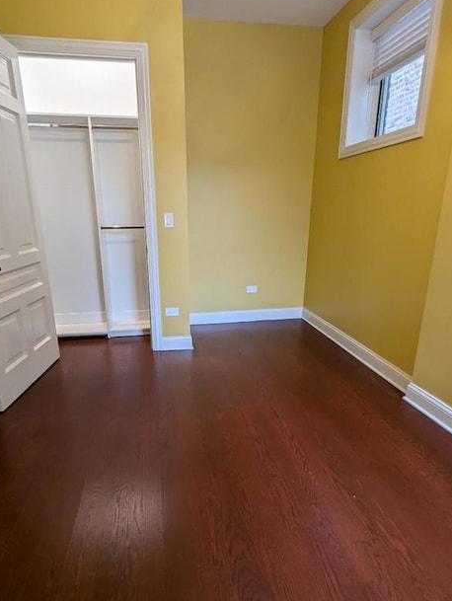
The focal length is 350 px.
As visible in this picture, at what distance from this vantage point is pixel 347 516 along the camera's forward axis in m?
1.49

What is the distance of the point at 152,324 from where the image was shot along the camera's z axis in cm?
311

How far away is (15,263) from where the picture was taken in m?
2.30

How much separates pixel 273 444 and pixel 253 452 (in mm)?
139

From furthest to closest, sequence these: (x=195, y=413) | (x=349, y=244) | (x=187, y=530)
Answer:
(x=349, y=244) → (x=195, y=413) → (x=187, y=530)

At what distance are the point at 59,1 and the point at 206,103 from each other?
136 cm

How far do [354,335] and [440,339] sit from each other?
0.99 m

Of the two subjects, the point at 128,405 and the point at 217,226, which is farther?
the point at 217,226

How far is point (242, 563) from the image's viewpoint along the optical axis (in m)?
1.26

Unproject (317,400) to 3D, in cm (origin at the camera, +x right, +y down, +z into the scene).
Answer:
(63, 69, 240)

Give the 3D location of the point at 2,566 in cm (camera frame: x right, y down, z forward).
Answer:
(-83, 99, 122)

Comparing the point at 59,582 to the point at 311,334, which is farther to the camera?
the point at 311,334

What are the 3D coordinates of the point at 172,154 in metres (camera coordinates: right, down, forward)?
(-0.43, -1.15, 2.76)

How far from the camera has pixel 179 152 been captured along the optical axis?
278 cm

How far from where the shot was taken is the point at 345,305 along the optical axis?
3.23 meters

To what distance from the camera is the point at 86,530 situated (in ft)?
4.52

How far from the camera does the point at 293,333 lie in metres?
3.66

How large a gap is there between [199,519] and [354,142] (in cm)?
313

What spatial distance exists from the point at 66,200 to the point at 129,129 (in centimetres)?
92

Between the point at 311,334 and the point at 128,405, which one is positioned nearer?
the point at 128,405

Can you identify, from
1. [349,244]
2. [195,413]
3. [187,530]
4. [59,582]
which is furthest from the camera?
[349,244]

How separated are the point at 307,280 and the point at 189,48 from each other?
8.37ft

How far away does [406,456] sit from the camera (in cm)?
187
